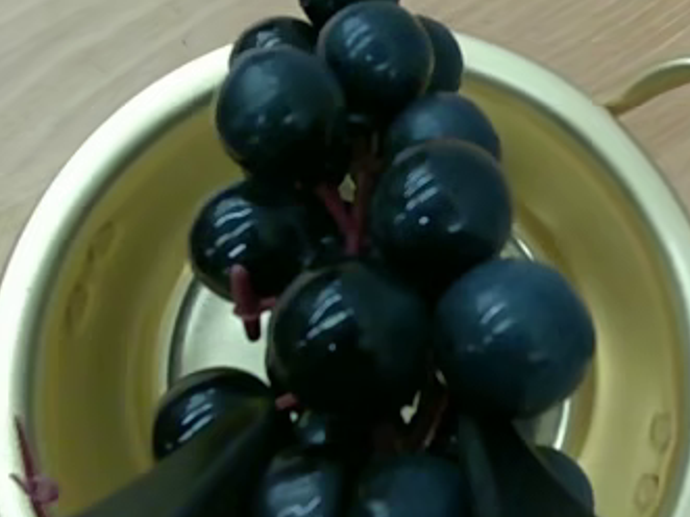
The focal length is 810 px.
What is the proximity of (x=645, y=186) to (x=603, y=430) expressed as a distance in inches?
2.32

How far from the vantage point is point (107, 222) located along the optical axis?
196 mm

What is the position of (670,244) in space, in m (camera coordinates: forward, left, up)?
(0.179, -0.075, 0.003)

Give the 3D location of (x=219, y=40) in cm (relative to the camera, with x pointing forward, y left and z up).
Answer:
(26.6, 4.0, 7.1)

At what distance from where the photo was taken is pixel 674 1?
26.3 cm

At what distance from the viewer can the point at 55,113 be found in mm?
265

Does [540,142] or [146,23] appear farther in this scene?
[146,23]

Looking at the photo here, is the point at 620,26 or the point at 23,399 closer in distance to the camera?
the point at 23,399

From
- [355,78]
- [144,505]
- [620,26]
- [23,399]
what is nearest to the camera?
[144,505]

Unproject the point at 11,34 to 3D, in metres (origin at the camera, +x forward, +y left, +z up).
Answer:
(0.269, 0.104, 0.071)

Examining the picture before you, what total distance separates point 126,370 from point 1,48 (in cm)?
12.0

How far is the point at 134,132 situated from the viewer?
19.0 centimetres

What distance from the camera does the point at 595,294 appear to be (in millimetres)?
196

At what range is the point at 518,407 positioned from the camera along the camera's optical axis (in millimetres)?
106

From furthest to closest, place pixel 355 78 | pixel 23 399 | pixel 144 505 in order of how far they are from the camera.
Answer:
pixel 23 399 → pixel 355 78 → pixel 144 505

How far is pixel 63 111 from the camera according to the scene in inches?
10.44

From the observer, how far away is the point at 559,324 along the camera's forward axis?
0.10 metres

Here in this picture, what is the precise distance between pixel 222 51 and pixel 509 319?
0.12 meters

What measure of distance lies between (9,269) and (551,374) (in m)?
0.13

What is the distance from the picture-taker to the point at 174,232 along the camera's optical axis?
21.5 centimetres

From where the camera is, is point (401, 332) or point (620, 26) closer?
point (401, 332)
